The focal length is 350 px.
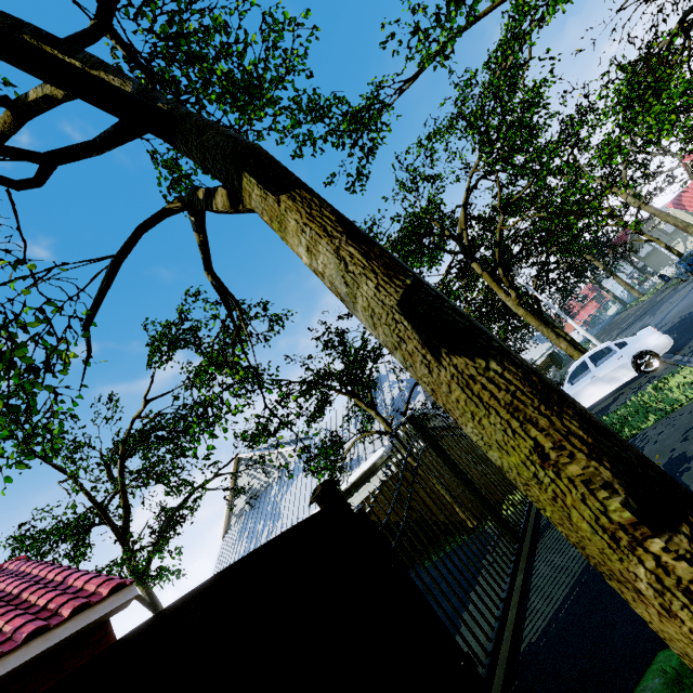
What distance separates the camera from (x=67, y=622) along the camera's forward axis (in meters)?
5.50

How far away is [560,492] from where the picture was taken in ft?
5.27

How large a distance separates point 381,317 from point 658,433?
22.8ft

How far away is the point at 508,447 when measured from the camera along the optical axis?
174 cm

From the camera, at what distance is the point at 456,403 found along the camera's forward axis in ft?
6.20

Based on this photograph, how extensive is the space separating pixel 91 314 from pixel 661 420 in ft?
31.6

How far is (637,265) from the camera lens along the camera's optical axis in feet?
195

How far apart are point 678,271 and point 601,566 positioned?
104 feet

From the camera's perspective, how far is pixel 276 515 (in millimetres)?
17484

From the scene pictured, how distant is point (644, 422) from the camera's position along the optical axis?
23.1 feet

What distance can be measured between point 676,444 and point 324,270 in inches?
253

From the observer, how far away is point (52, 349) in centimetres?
410

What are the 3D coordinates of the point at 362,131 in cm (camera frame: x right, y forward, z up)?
(61, 1353, 839)

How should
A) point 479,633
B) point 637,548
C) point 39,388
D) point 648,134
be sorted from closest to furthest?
point 637,548 < point 39,388 < point 479,633 < point 648,134

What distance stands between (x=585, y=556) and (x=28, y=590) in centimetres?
975

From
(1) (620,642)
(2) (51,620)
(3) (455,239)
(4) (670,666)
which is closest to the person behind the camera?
(4) (670,666)

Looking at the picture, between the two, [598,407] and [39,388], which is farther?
[598,407]

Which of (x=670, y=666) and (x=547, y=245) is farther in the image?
(x=547, y=245)

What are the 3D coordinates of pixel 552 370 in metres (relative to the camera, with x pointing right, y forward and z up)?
(18.10, 30.41, -2.14)

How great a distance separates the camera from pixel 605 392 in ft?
35.8

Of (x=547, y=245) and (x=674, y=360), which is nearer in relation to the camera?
(x=674, y=360)

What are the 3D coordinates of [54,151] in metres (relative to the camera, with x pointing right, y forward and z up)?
(-3.13, 3.72, 2.10)

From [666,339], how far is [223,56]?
1329 centimetres
